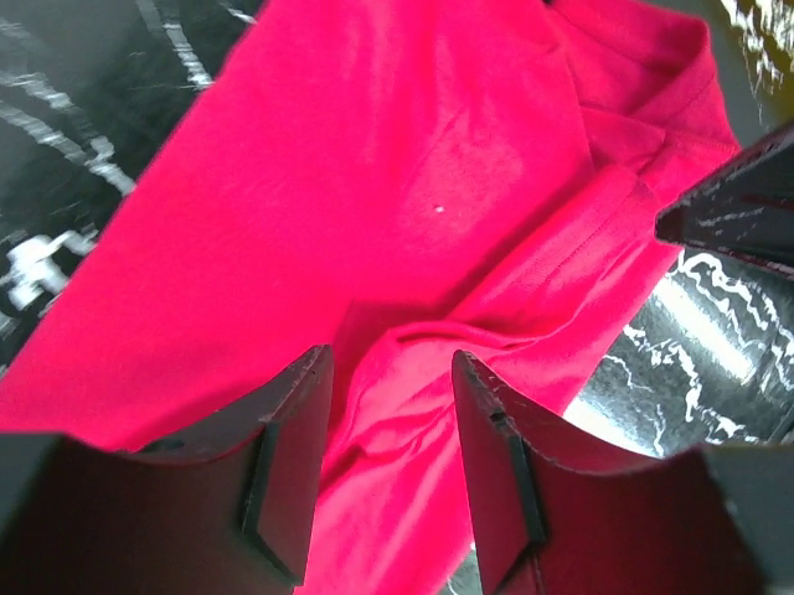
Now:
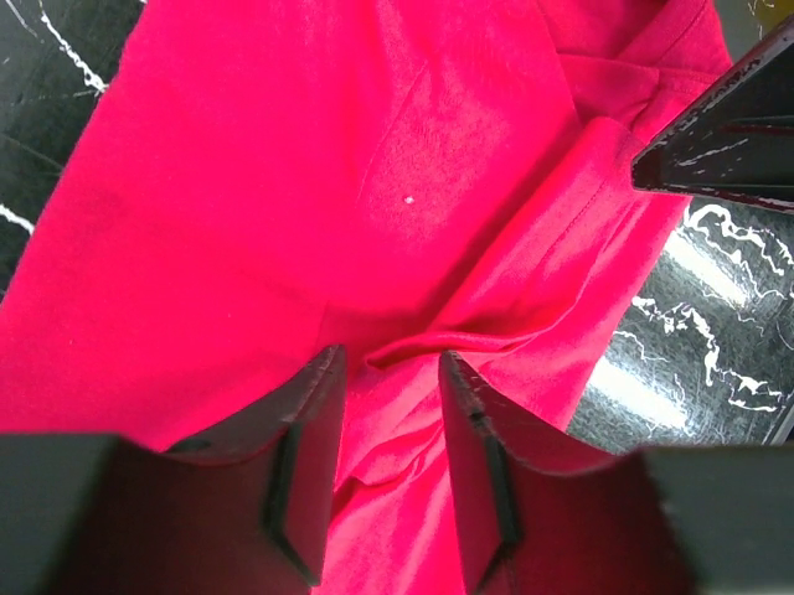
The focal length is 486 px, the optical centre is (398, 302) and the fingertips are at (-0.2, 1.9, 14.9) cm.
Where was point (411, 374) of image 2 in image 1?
[422, 357]
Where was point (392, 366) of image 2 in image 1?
[407, 345]
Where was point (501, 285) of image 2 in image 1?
[510, 293]
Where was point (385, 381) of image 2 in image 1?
[399, 357]
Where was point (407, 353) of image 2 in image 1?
[421, 336]
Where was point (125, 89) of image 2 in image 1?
[223, 88]
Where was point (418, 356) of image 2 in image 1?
[430, 340]
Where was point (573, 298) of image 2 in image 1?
[571, 314]
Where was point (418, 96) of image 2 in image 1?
[459, 123]
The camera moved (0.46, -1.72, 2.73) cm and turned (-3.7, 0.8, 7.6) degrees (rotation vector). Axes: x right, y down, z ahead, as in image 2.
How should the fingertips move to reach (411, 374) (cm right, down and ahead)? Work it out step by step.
Match in image 1: (422, 357)
Lens distortion: small
Corrected for the turn = (422, 357) rotated by (3.7, -0.8, -7.6) degrees = (420, 322)
Shift in y = 322 - 374 = -52 px
Pixels from centre = 322 - 302 = 20 px
Depth = (focal length * move down - pixels from centre * move ahead) / shift = (486 * (-1.72) - 20 * 2.73) / (-52) = (-835.92 - 54.6) / (-52) = -890.52 / (-52) = 17.1 cm
Right of the camera = (x - centre x) * depth / focal length = (411 - 398) * 17.1 / 486 = 0.5 cm
Down from the camera = (y - centre y) * depth / focal length = (374 - 302) * 17.1 / 486 = 2.5 cm
From the fingertips = (right, down, depth) - fingertips = (0.5, 2.5, 17.1) - (-0.2, 1.9, 14.9) = (0.7, 0.6, 2.2) cm
Between the fingers? no
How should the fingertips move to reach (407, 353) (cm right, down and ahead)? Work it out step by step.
Match in image 1: (421, 336)
Lens distortion: small
Corrected for the turn = (421, 336) rotated by (3.7, -0.8, -7.6) degrees = (416, 302)
Shift in y = 302 - 353 = -51 px
Pixels from centre = 302 - 302 = 0 px
Depth = (focal length * move down - pixels from centre * move ahead) / shift = (486 * (-1.72) - 0 * 2.73) / (-51) = (-835.92 - 0) / (-51) = -835.92 / (-51) = 16.4 cm
Right of the camera = (x - centre x) * depth / focal length = (407 - 398) * 16.4 / 486 = 0.3 cm
Down from the camera = (y - centre y) * depth / focal length = (353 - 302) * 16.4 / 486 = 1.7 cm
From the fingertips = (right, down, depth) - fingertips = (0.3, 1.7, 16.4) - (-0.2, 1.9, 14.9) = (0.5, -0.2, 1.5) cm
Between the fingers? maybe
